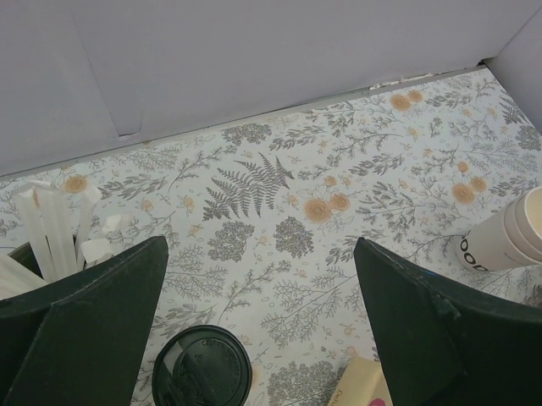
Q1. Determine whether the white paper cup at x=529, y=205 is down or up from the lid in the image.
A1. Up

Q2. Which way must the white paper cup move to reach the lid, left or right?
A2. Left

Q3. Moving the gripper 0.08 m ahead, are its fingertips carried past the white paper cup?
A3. No

